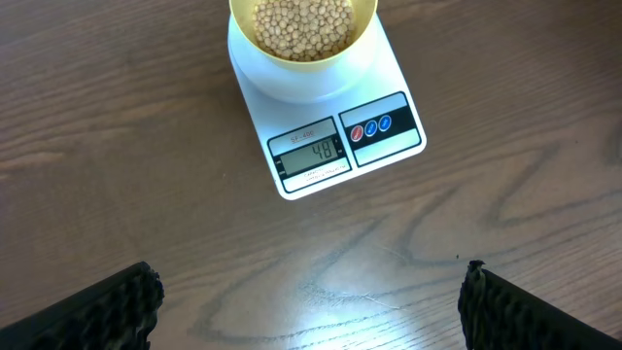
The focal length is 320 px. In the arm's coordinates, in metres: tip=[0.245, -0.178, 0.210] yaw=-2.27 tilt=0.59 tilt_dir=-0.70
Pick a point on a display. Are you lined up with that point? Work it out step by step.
Display: at (318, 152)
Going straight down, the gripper lands at: (312, 240)
Gap right in the image ≈ 0.004 m
Gap up in the image ≈ 0.085 m
Image right, in the arm's axes = (cos(yaw), sin(yaw)) = (cos(-2.27), sin(-2.27)) = (-0.644, -0.765)
Image up, in the arm's axes = (-sin(yaw), cos(yaw)) = (0.765, -0.644)
Move = gap right × image right + gap up × image up = 0.004 × (-0.644, -0.765) + 0.085 × (0.765, -0.644) = (0.062, -0.058) m
Goal = tip + move = (0.245, -0.178) + (0.062, -0.058) = (0.307, -0.236) m
Distance to move = √(0.062² + (-0.058)²) = 0.085 m
Lined up (within 0.02 m)? 0.085 ≥ 0.02, so no
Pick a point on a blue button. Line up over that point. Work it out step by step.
Blue button: at (385, 121)
Going straight down, the gripper lands at: (312, 240)
Gap right in the image ≈ 0.069 m
Gap up in the image ≈ 0.115 m
Image right, in the arm's axes = (cos(yaw), sin(yaw)) = (cos(-2.27), sin(-2.27)) = (-0.644, -0.765)
Image up, in the arm's axes = (-sin(yaw), cos(yaw)) = (0.765, -0.644)
Move = gap right × image right + gap up × image up = 0.069 × (-0.644, -0.765) + 0.115 × (0.765, -0.644) = (0.044, -0.127) m
Goal = tip + move = (0.245, -0.178) + (0.044, -0.127) = (0.289, -0.305) m
Distance to move = √(0.044² + (-0.127)²) = 0.134 m
Lined up before the move (within 0.02 m)? 0.134 ≥ 0.02, so no
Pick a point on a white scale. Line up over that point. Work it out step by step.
White scale: at (335, 117)
Going straight down, the gripper lands at: (312, 240)
Gap right in the image ≈ 0.021 m
Gap up in the image ≈ 0.117 m
Image right, in the arm's axes = (cos(yaw), sin(yaw)) = (cos(-2.27), sin(-2.27)) = (-0.644, -0.765)
Image up, in the arm's axes = (-sin(yaw), cos(yaw)) = (0.765, -0.644)
Move = gap right × image right + gap up × image up = 0.021 × (-0.644, -0.765) + 0.117 × (0.765, -0.644) = (0.076, -0.091) m
Goal = tip + move = (0.245, -0.178) + (0.076, -0.091) = (0.321, -0.269) m
Distance to move = √(0.076² + (-0.091)²) = 0.119 m
Lined up before the move (within 0.02 m)? 0.119 ≥ 0.02, so no
